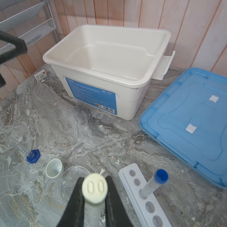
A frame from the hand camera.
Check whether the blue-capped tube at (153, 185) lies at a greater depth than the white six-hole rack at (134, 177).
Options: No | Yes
No
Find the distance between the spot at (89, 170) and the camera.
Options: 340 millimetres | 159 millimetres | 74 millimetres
340 millimetres
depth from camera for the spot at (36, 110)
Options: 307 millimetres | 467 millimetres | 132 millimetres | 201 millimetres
467 millimetres
